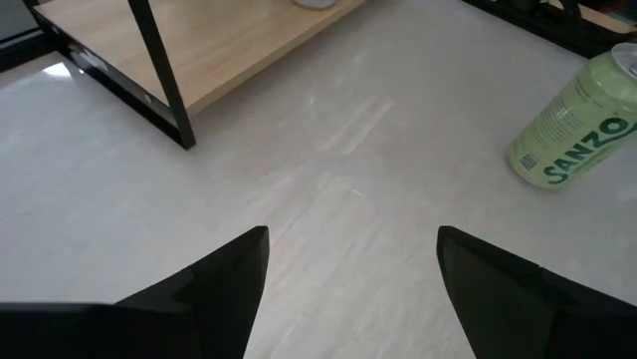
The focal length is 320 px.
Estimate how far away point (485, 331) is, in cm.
7.9
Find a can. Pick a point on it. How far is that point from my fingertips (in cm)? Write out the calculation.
Where the fingertips would meet: at (351, 238), depth ~ 11.0 cm
Can: at (584, 125), depth ~ 24.5 cm
Forward = object depth - fingertip depth = 24.5 - 11.0 = 13.5 cm
Right of the fingertips ~ 19.2 cm
Down from the fingertips ~ -6.3 cm
Total distance = sqrt(forward**2 + right**2 + down**2) = sqrt(13.5**2 + 19.2**2 + (-6.3)**2) = 24.3 cm
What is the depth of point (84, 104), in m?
0.299
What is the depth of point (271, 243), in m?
0.250
